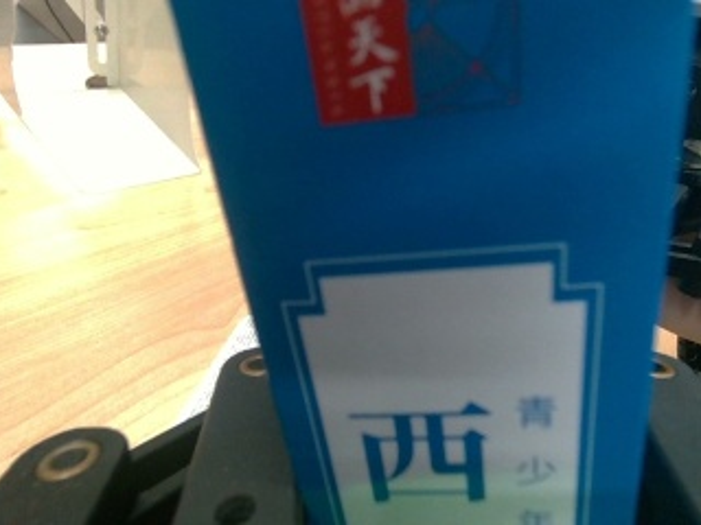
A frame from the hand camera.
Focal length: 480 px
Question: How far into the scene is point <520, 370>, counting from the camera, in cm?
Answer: 5.1

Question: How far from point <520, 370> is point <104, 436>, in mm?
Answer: 62

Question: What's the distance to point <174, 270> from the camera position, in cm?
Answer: 29.5

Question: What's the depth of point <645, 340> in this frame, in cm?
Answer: 4.8

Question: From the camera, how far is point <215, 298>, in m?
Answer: 0.288

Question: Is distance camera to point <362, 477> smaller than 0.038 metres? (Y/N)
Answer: N

